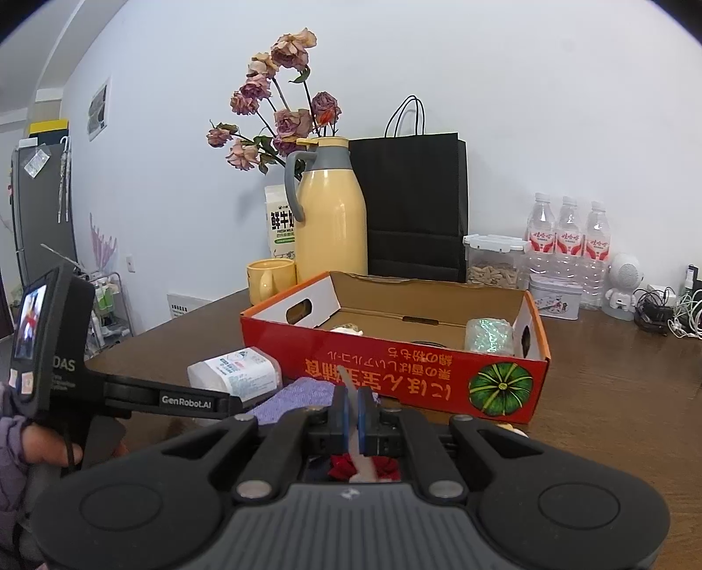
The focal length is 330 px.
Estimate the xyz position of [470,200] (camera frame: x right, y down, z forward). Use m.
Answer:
(0.263, -0.257, 0.659)

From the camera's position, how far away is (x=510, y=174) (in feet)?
1.954

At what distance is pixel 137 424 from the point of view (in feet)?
0.912

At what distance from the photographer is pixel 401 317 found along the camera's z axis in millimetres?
533

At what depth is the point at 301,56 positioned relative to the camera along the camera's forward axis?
17.17 inches

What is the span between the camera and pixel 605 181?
0.492 m

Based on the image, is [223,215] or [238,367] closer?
[238,367]

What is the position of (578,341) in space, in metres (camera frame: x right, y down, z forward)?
(0.364, 0.040, 0.430)

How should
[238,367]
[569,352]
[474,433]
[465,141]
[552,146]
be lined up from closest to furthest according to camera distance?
[474,433], [238,367], [569,352], [552,146], [465,141]

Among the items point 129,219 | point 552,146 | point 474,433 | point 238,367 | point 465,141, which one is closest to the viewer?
point 474,433

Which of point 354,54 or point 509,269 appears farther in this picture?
point 354,54

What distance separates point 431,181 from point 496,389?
1.475 ft

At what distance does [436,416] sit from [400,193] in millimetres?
475

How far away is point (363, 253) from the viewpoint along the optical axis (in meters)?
0.612

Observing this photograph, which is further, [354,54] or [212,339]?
[354,54]

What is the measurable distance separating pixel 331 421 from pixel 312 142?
54.8 cm

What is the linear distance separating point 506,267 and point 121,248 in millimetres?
1837

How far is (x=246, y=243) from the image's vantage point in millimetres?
1005

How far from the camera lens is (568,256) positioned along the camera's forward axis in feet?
1.792

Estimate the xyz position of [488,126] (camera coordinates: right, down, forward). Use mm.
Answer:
(299, -414, 577)

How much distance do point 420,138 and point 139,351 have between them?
24.83 inches

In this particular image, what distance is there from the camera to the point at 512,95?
52.3cm

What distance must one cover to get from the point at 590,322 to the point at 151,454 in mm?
661
